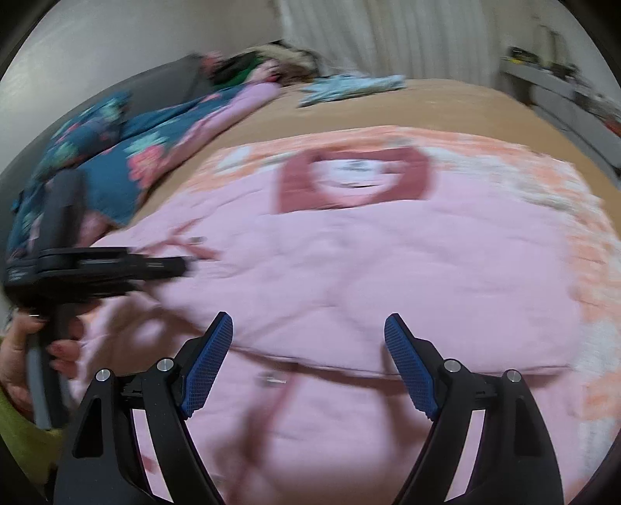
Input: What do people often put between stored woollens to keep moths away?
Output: Cedar blocks or lavender sachets
Input: Of the two, the spot at x=194, y=407 and the bed located at x=445, y=106, which is closest to the camera?
Output: The spot at x=194, y=407.
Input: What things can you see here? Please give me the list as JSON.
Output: ["pink garment with a darker pink collar", "bed", "orange and white patterned cloth", "teal floral bedding", "pile of fabrics", "light blue cloth", "pale curtain", "two black gripper jaws with blue pads", "hand holding a black device"]
Input: What is the direct line distance between the bed located at x=445, y=106 and the spot at x=274, y=102?
Output: 33.6in.
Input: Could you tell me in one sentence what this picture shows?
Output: A pink long garment with a darker pink collar is laid out and partly folded on a bed, with black gripper jaws with blue pads in front and a hand holding a black device at the left.
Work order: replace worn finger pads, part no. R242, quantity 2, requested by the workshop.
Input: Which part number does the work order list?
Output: R242
Input: How far is the spot at x=369, y=406 from where the picture was taken?
Output: 5.2in.
